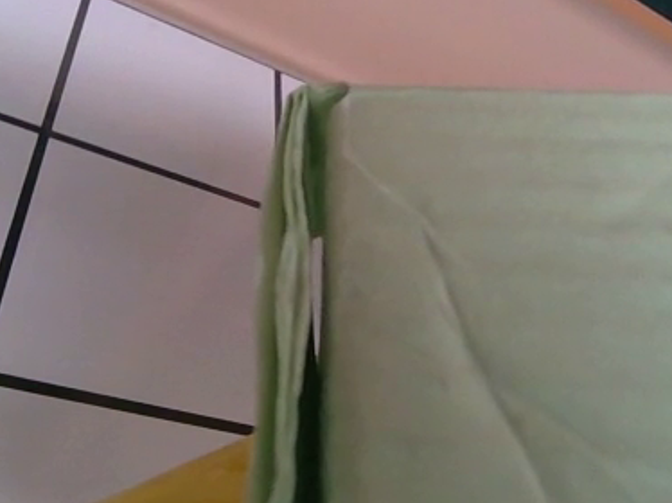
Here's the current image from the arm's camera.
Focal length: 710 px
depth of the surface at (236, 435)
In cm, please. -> I'd estimate 23.1 cm.
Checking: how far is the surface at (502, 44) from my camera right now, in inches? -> It's 15.8 in away.
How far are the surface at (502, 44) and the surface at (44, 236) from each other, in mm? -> Around 280 mm, point to point.
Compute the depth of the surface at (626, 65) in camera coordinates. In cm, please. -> Looks like 42.0 cm.
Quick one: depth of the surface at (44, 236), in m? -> It's 0.234 m away.
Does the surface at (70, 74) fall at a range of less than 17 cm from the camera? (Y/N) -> N.
